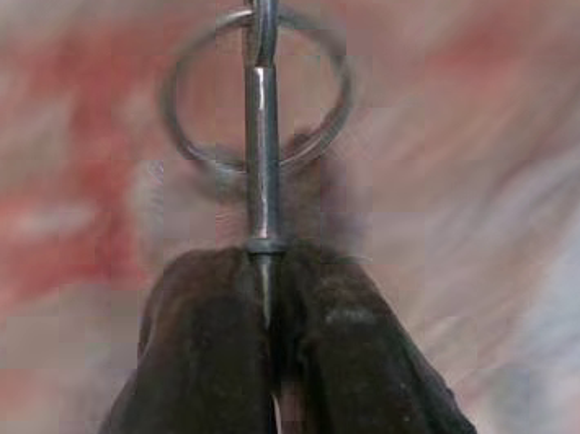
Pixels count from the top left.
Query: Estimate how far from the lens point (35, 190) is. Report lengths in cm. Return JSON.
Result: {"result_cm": 17}
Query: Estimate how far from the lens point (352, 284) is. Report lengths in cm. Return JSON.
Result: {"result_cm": 8}
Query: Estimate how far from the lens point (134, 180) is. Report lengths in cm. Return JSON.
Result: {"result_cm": 18}
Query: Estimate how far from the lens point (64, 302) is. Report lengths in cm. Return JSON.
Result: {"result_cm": 21}
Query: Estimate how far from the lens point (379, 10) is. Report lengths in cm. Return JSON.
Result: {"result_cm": 16}
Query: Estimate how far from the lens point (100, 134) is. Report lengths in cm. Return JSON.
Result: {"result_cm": 16}
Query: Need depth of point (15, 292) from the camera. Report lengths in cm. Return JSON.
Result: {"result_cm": 20}
